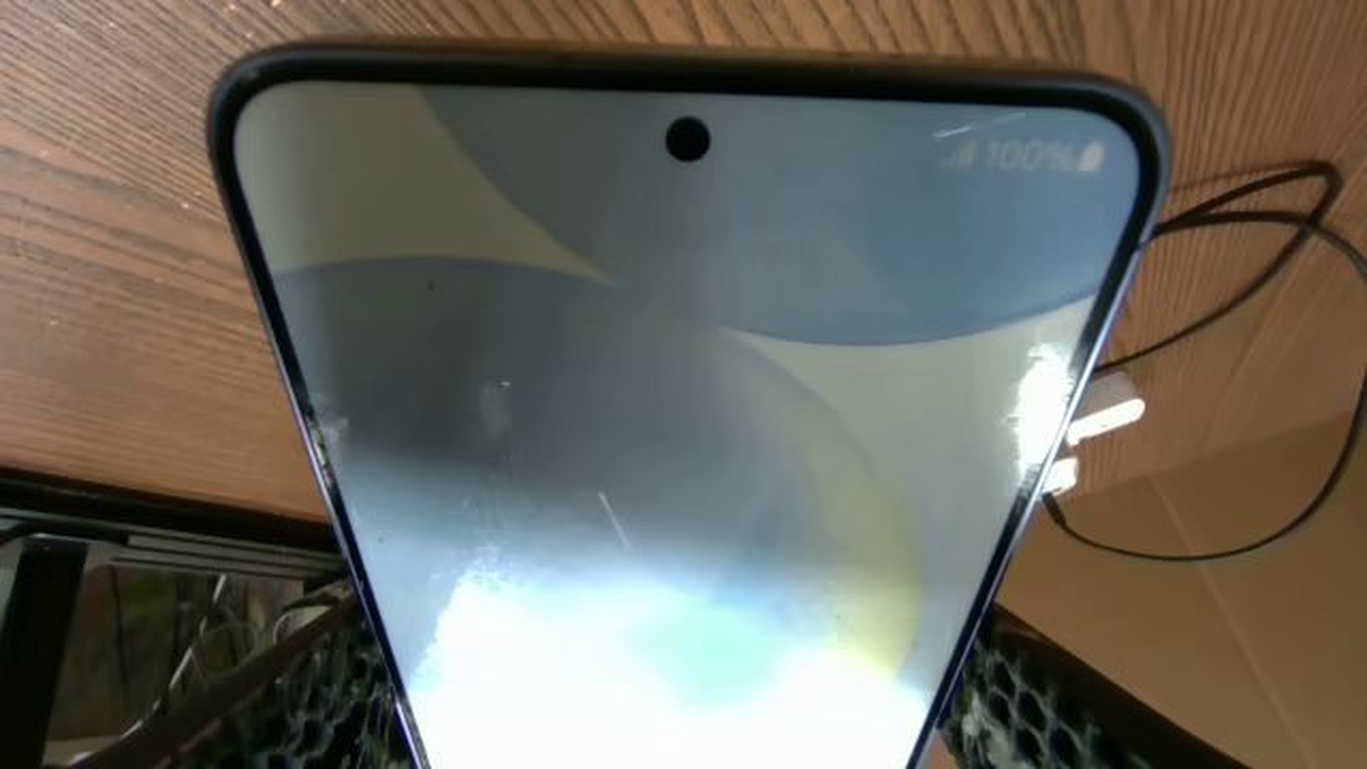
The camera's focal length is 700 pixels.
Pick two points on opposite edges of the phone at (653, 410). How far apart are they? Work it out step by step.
True size ~ 7.7 cm
Edges: (292, 404), (1065, 418)
Size in the image = sqrt((1065 - 292)**2 + (418 - 404)**2) = 773 px
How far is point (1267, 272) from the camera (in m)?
0.40
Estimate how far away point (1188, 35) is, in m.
0.23
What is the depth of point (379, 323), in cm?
6.4
